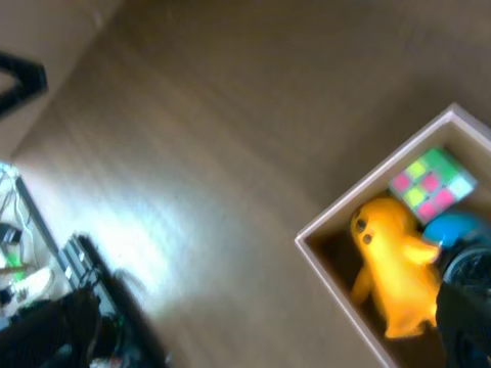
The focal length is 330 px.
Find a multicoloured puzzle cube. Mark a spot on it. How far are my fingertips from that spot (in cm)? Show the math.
Where the fingertips would meet: at (258, 304), depth ~ 9.5 cm
Multicoloured puzzle cube: at (433, 184), depth ~ 32.9 cm
Ahead = object depth - fingertip depth = 32.9 - 9.5 = 23.4 cm
Right of the fingertips ~ 17.4 cm
Down from the fingertips ~ -3.3 cm
Straight-line distance = sqrt(ahead**2 + right**2 + down**2) = sqrt(23.4**2 + 17.4**2 + (-3.3)**2) = 29.3 cm
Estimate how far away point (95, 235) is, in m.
0.60
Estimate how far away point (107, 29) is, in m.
0.75
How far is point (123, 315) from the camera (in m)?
0.50
